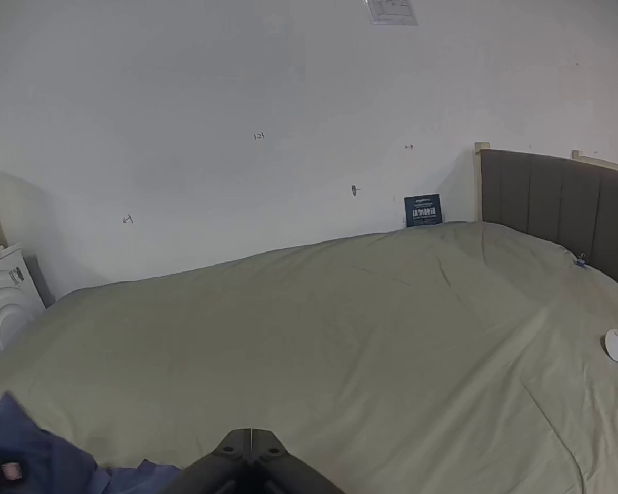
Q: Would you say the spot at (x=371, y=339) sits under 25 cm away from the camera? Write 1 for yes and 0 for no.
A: 0
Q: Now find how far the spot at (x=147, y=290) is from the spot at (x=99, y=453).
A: 74.3 cm
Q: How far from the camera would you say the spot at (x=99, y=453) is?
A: 30.9 cm
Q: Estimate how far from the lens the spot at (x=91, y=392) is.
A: 45.3 cm
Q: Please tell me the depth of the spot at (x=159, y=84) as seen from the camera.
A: 101.8 cm
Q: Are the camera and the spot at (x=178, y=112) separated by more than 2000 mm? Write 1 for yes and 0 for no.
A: 0
